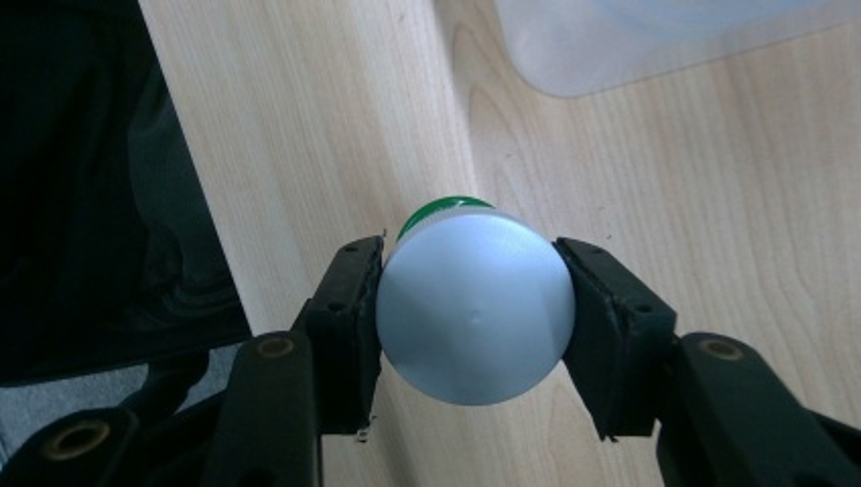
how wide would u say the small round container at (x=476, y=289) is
Roughly 4.0 cm.
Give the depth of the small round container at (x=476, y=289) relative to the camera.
Roughly 8.5 cm.
